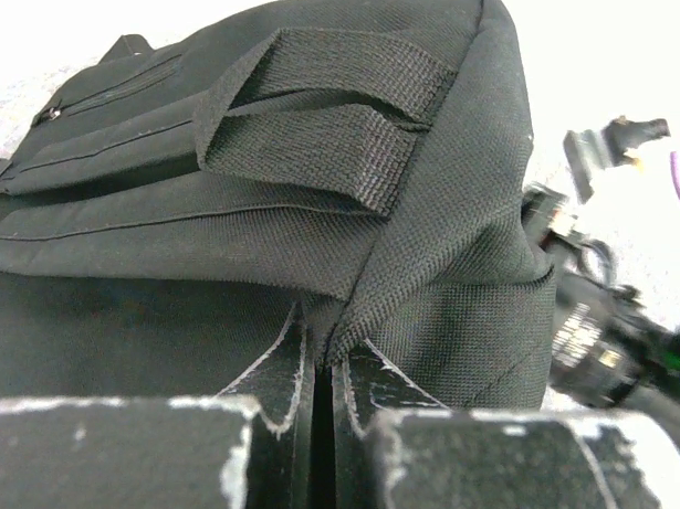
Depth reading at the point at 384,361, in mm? 96
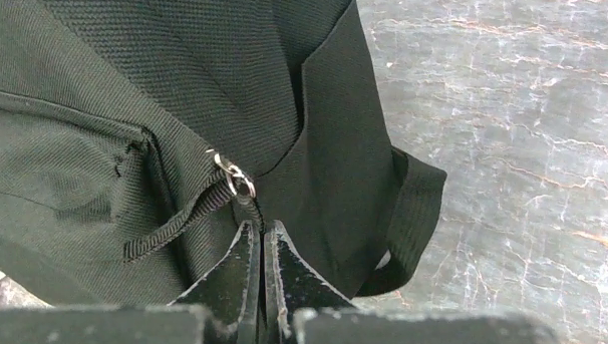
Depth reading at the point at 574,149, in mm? 334
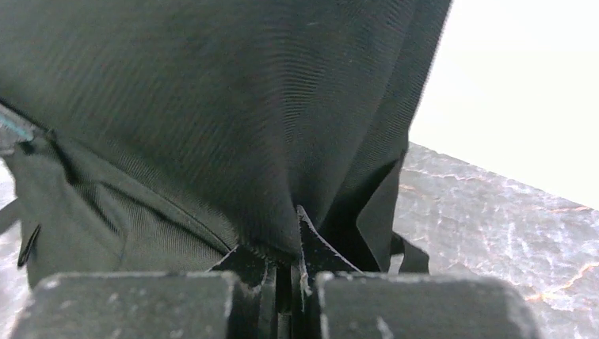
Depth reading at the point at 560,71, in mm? 314
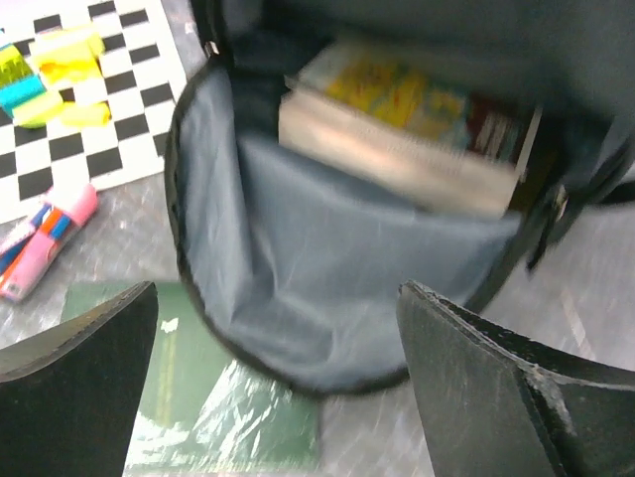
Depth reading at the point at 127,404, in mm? 114
